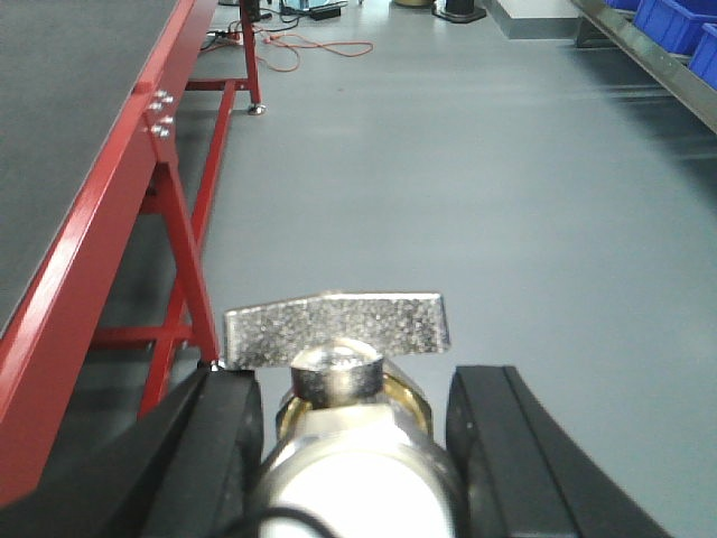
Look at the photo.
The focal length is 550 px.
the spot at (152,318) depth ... 1.52 meters
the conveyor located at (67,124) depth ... 0.80 meters
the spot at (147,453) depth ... 0.09 meters
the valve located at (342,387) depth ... 0.11 meters
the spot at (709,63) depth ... 1.91 meters
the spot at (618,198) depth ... 1.99 meters
